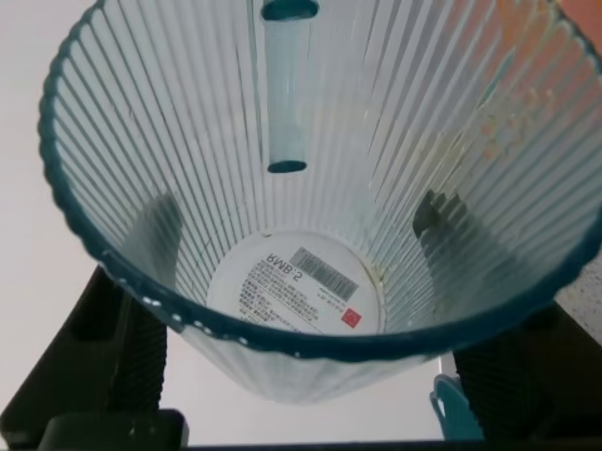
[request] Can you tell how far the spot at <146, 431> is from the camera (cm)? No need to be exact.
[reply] The depth is 6 cm.
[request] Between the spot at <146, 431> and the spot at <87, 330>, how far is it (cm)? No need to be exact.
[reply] I'd say 3 cm.
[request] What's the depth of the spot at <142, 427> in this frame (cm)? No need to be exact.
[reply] It's roughly 6 cm from the lens.
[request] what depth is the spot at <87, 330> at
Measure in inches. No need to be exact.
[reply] 3 in, roughly.
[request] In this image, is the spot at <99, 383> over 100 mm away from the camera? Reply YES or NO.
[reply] NO
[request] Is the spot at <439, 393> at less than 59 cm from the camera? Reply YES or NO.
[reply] YES
